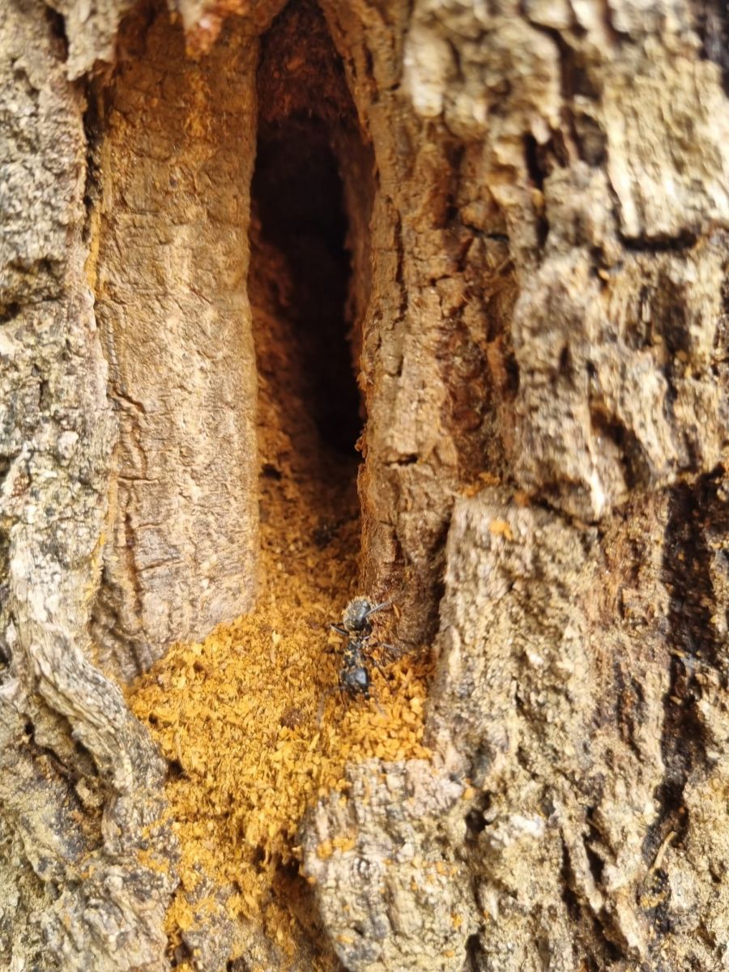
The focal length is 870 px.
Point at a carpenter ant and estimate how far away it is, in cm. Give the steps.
Location: (356, 645)
Endpoints: (353, 698), (360, 598)
Apparent size = √((360 − 353)² + (698 − 598)²) = 100 px
True size ≈ 1.0 cm
Depth = focal length × true size ÷ apparent size = 870 × 1.0 ÷ 100 = 8.7 cm
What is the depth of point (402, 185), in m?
0.077
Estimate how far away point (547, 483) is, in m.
0.076
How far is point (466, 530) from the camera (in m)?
0.080
